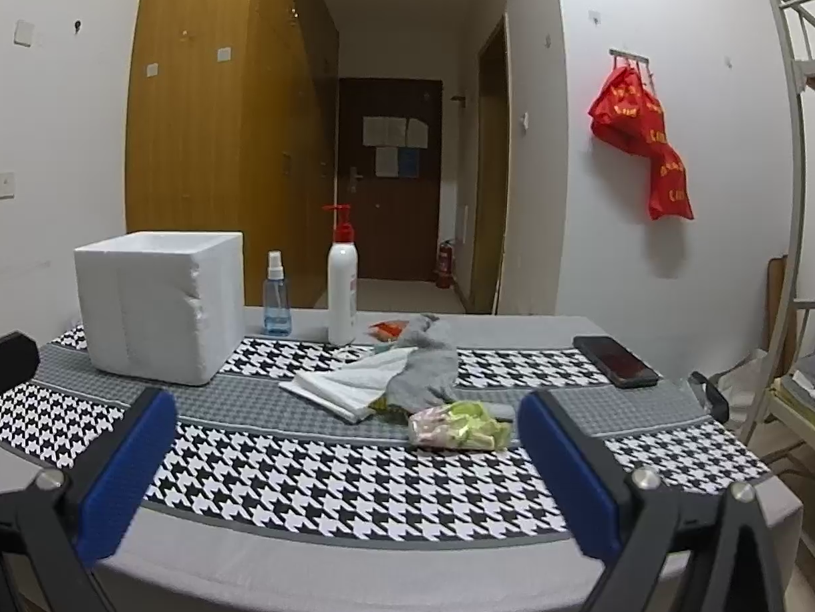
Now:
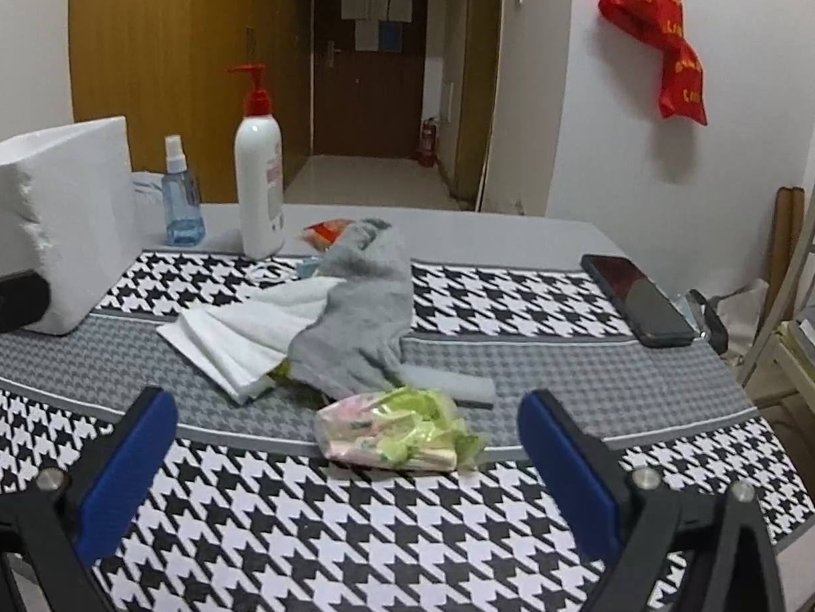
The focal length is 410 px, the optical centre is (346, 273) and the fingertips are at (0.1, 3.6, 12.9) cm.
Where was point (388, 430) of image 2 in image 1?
[452, 425]
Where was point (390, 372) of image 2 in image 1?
[449, 399]
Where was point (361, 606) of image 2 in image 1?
[450, 514]
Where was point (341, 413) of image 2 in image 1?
[424, 416]
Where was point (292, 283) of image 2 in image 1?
[374, 356]
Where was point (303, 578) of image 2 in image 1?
[413, 503]
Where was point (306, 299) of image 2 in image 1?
[391, 361]
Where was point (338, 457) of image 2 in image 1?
[424, 442]
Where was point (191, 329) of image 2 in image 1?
[307, 382]
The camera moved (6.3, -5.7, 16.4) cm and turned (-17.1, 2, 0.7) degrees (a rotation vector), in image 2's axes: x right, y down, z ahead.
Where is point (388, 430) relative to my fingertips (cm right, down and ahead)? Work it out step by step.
In image 1: (452, 425)
Lens distortion: small
With the camera's turn undone = (452, 425) rotated by (17.1, -2, -0.7) degrees = (432, 294)
Parallax in y = 294 - 430 = -136 px
Pixels from centre = 294 - 273 = 21 px
Depth = (focal length × move down - pixels from centre × move ahead) / parallax = (410 × (-5.7) - 21 × 16.4) / (-136) = (-2337 - 344.4) / (-136) = -2681.4 / (-136) = 19.7 cm
Right of the camera ≈ 2.1 cm
Down from the camera ≈ 7.9 cm
From the fingertips = (right, down, depth) - fingertips = (2.1, 7.9, 19.7) - (0.1, 3.6, 12.9) = (2.0, 4.3, 6.8) cm
Between the fingers? no
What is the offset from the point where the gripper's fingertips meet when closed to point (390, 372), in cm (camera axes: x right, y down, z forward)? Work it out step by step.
In image 1: (449, 399)
Lens distortion: too large to triangulate
Depth ≈ 25.0 cm
Right of the camera ≈ 2.7 cm
Down from the camera ≈ 6.2 cm
From the fingertips = (right, down, depth) - fingertips = (2.7, 6.2, 25.0) - (0.1, 3.6, 12.9) = (2.6, 2.6, 12.1) cm
Between the fingers? no
